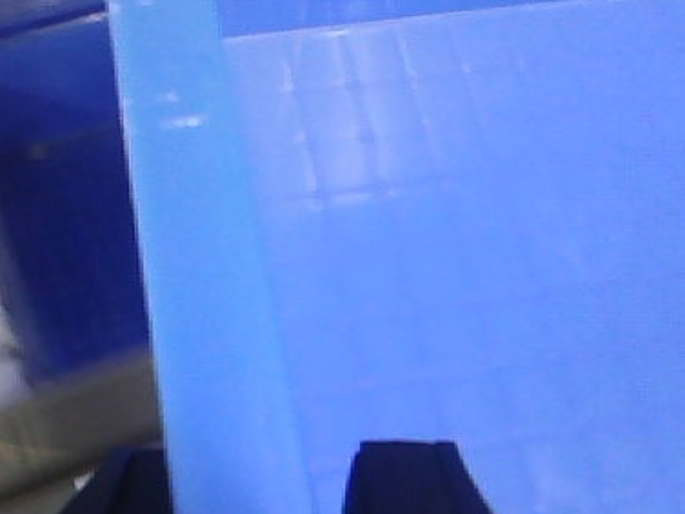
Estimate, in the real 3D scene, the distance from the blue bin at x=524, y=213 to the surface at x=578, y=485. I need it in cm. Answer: Close to 8.6 centimetres.
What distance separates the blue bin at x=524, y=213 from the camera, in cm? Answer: 29.7 centimetres from the camera.
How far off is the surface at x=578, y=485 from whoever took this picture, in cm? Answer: Estimated at 26.8 centimetres.
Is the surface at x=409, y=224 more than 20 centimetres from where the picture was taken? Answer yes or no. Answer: yes
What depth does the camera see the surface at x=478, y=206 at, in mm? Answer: 297 millimetres, roughly.
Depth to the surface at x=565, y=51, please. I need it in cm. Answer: About 32.6 centimetres from the camera.
